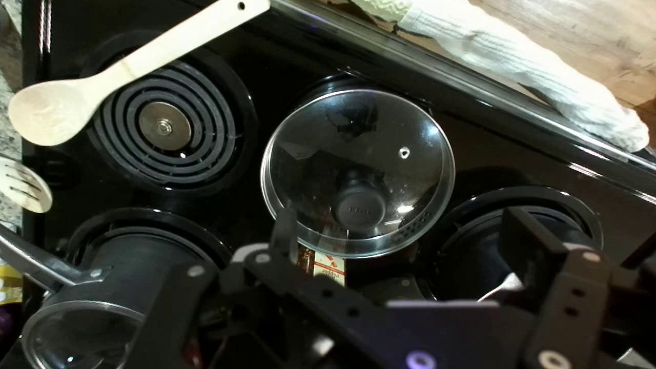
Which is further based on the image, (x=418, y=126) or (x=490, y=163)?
(x=490, y=163)

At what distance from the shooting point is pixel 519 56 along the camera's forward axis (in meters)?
0.42

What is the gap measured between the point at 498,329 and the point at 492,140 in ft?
1.19

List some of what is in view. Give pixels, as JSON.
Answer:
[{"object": "glass-lidded pan", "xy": [353, 138]}]

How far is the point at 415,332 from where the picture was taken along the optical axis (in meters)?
0.08

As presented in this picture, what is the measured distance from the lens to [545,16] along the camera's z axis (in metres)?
1.16

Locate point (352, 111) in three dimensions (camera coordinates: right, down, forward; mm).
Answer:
(22, -75, 379)

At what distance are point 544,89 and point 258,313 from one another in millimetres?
450

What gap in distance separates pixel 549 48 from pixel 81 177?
132.9 centimetres

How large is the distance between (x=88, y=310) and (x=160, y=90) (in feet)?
0.80

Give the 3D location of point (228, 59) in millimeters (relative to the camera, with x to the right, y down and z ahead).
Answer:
(-100, -123, 367)

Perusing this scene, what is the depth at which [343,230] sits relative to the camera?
46.4cm

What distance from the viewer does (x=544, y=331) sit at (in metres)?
0.08

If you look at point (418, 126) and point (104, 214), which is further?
point (104, 214)

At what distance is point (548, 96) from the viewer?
1.456 ft

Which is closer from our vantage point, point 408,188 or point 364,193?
point 364,193

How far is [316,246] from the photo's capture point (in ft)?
1.48

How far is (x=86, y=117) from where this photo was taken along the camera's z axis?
1.264ft
